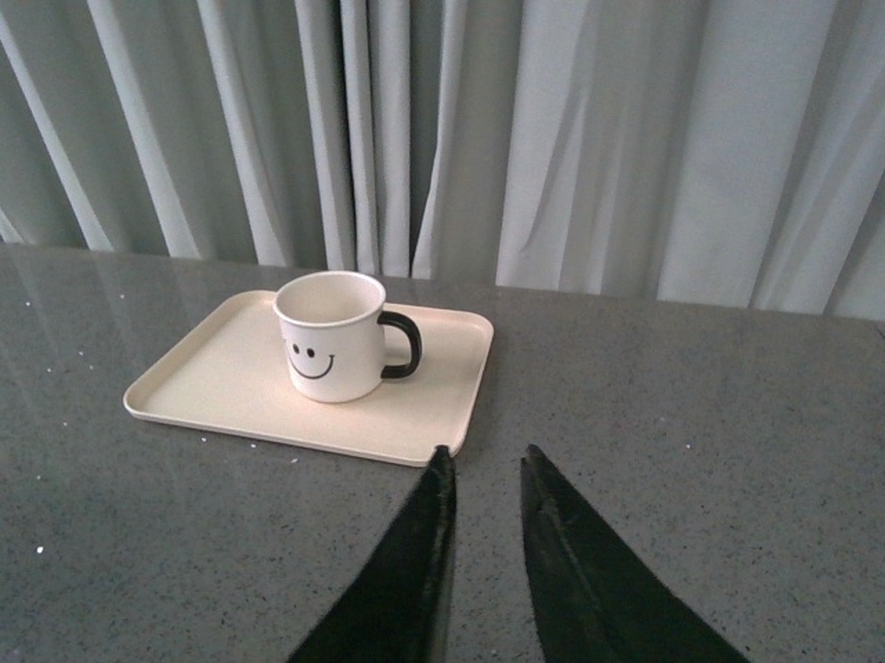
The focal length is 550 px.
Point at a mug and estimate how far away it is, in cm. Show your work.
Location: (333, 336)
Opposite edges: (285, 348), (410, 318)
Size in pixels = √((410 − 285)² + (348 − 318)²) = 129 px
True size ≈ 10.8 cm
Depth = focal length × true size ÷ size in pixels = 550 × 10.8 ÷ 129 = 46.0 cm
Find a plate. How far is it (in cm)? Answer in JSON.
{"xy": [209, 388], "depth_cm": 50.9}
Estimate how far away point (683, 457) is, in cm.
43.3
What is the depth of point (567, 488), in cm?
8.6
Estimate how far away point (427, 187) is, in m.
0.639
